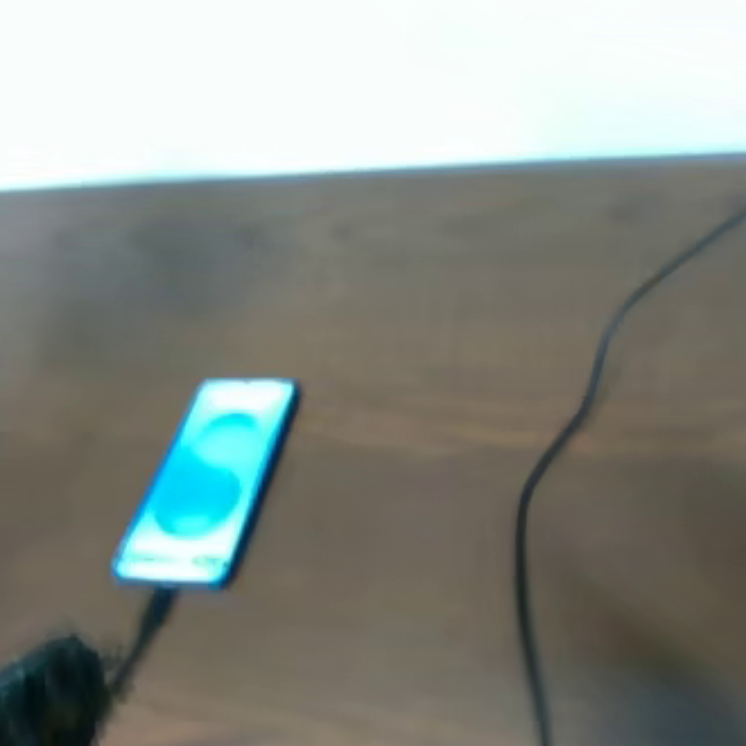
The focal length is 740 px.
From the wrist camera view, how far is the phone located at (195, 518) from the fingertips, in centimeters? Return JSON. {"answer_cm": 37.3}
